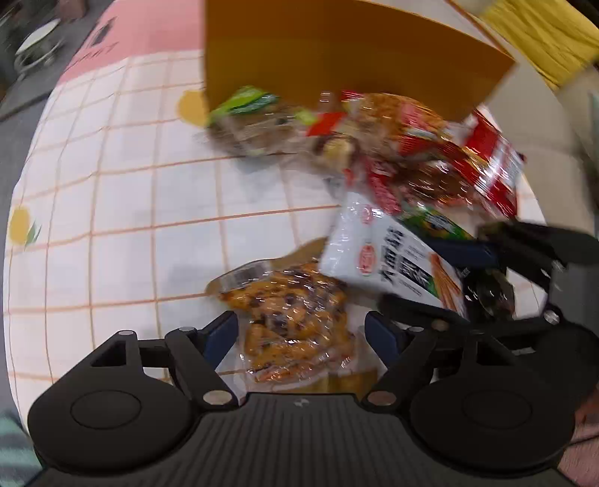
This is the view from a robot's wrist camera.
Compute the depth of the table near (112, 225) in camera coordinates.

About 0.164 m.

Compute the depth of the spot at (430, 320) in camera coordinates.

About 0.141 m.

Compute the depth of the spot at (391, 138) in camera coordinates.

About 0.177 m.

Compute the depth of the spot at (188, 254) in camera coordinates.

About 0.171 m.

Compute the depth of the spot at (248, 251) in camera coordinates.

About 0.180 m.

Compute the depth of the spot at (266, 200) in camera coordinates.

About 0.194 m.

